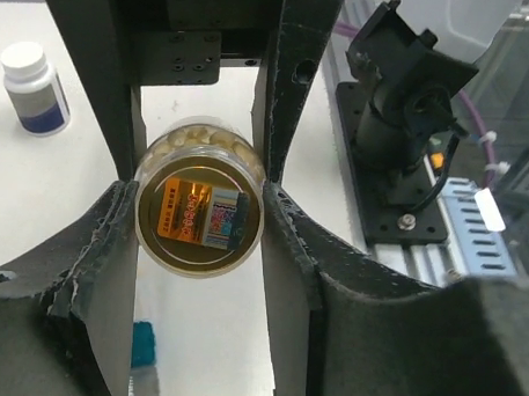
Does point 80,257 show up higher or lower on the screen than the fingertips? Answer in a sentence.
Point 80,257 is lower in the photo.

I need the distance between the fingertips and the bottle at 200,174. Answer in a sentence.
The Euclidean distance from the gripper fingertips to the bottle at 200,174 is 1.6 cm.

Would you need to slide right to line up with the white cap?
no

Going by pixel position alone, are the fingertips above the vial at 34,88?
No.

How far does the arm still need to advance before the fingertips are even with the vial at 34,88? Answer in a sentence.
Looking down the gripper's axis, the fingertips are behind the vial at 34,88 by 22.1 cm.

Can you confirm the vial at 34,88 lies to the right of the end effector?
no

